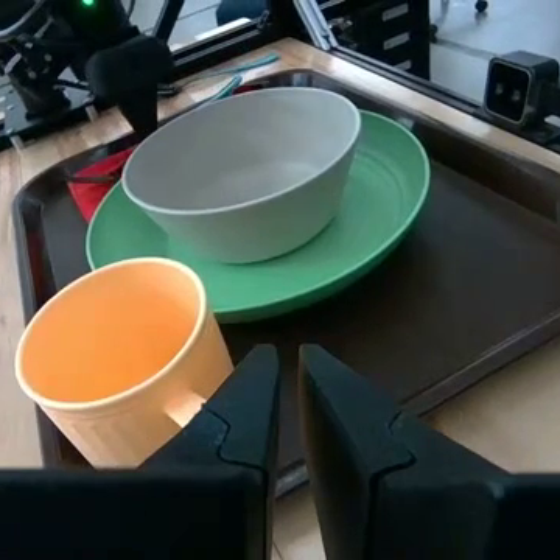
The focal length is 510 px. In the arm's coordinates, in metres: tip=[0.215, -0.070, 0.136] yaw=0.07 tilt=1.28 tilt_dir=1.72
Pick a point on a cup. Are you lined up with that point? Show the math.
Cup: at (112, 350)
Where the gripper would land if lowered straight down: below the image
Gap right in the image ≈ -0.105 m
Gap up in the image ≈ 0.112 m
Image right, in the arm's axes = (cos(yaw), sin(yaw)) = (cos(0.07), sin(0.07)) = (0.998, 0.070)
Image up, in the arm's axes = (-sin(yaw), cos(yaw)) = (-0.070, 0.998)
Move = gap right × image right + gap up × image up = -0.105 × (0.998, 0.070) + 0.112 × (-0.070, 0.998) = (-0.113, 0.104) m
Goal = tip + move = (0.215, -0.070) + (-0.113, 0.104) = (0.102, 0.034) m
Length of the move = √((-0.113)² + 0.104²) = 0.154 m
Lined up (within 0.02 m)? 0.154 ≥ 0.02, so no
